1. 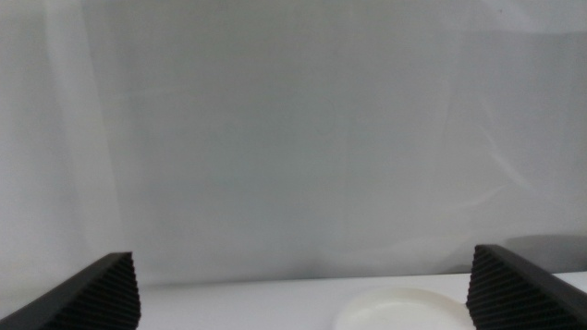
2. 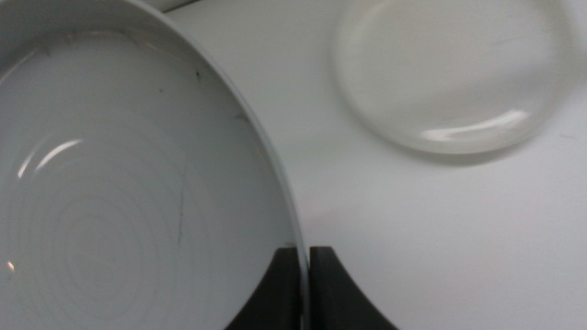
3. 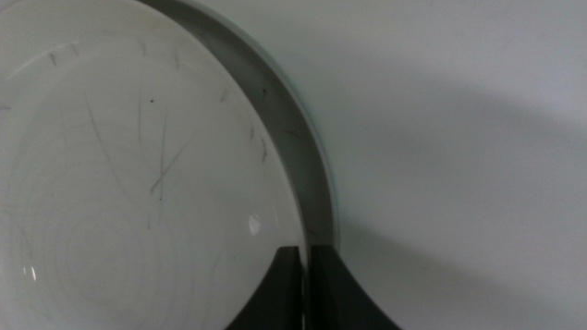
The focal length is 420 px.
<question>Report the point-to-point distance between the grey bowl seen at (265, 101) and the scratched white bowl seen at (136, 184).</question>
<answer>~58 millimeters</answer>
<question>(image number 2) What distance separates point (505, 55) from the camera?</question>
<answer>~338 millimeters</answer>
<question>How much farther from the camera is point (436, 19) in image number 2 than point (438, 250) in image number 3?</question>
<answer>202 millimeters</answer>
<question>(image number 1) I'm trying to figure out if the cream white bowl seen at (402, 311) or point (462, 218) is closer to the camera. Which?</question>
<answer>The cream white bowl seen at (402, 311)</answer>
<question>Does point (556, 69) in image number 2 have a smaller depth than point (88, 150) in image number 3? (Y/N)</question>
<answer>N</answer>
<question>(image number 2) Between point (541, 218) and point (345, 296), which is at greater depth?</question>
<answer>Point (541, 218)</answer>
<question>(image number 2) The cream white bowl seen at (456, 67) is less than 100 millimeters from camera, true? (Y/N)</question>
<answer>N</answer>
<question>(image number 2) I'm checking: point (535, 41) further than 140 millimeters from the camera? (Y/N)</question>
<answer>Y</answer>
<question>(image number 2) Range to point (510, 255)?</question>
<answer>~297 millimeters</answer>
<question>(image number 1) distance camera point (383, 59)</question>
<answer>~560 millimeters</answer>
